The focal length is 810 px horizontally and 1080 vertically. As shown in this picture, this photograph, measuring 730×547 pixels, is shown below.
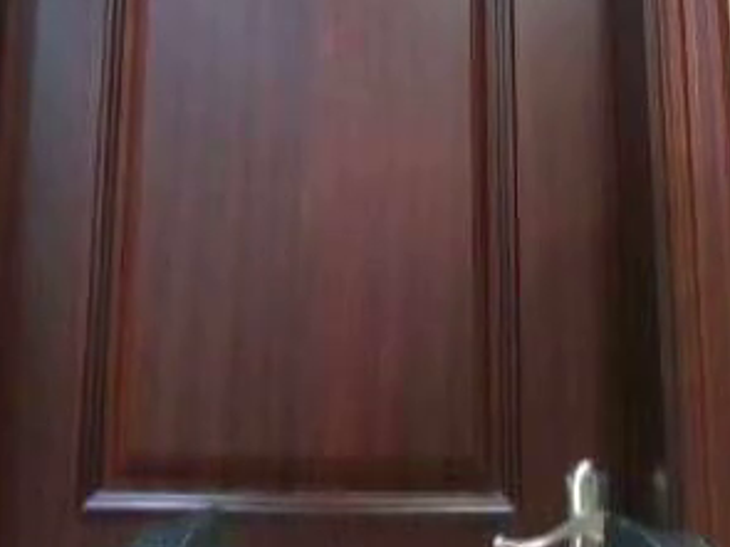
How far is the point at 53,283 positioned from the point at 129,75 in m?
0.190

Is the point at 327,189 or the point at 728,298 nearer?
the point at 728,298

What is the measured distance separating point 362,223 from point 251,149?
13.8 centimetres

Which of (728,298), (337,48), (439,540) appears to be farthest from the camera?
(337,48)

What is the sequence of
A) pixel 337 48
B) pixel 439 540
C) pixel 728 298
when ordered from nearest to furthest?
pixel 728 298
pixel 439 540
pixel 337 48

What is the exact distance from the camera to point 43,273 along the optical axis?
85.7 centimetres

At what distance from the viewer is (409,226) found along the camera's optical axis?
0.868m

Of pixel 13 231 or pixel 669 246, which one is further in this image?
pixel 13 231

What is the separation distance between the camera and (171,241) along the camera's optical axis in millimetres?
866

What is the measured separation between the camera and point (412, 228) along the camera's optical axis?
0.867 meters

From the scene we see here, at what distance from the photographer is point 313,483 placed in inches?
32.55

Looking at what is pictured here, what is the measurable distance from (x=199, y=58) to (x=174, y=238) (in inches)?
6.17

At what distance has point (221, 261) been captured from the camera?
33.99 inches

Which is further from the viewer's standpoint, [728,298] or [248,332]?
[248,332]

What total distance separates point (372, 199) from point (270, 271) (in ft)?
0.407

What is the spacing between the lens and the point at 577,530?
2.542 ft

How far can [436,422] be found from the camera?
0.836 m

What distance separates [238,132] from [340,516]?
1.081 feet

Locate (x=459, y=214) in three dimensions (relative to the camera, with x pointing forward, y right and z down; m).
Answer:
(0.869, 0.103, -0.049)

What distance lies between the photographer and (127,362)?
846 mm

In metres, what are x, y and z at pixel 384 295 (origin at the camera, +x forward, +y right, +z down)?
(0.857, 0.022, 0.017)

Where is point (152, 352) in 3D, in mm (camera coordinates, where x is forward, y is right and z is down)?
(849, -224, 62)

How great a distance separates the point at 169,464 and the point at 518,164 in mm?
442
